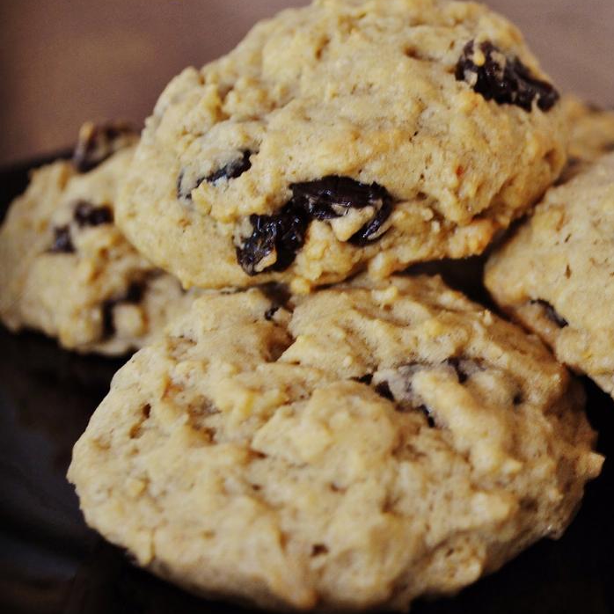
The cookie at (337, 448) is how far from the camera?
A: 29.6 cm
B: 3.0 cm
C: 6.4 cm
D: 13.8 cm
D
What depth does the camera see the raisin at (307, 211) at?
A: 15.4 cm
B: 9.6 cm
A
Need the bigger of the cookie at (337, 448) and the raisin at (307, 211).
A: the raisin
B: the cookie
B
